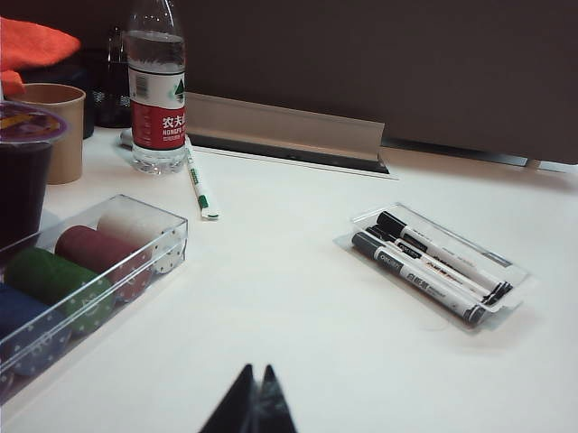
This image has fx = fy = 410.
Prompt: Gripper needs to go left or right to reach the box at column 79, row 271? Reply in plain English.
Response: With the gripper as reference, the box at column 79, row 271 sits to the left.

Prompt: left/right distance from the fingertips to the green-and-white pen
In cm, please. A rough figure will do. Reply in plain English.
Response: To line the gripper up with the green-and-white pen, it needs to move 9 centimeters left.

Prompt: my fingertips and the marker at column 414, row 272, less than 20 centimeters apart? Yes or no?
Response: No.

Prompt: With 20 centimeters more along my pointing direction, would I still be short of the green-and-white pen? Yes or no?
Response: Yes.

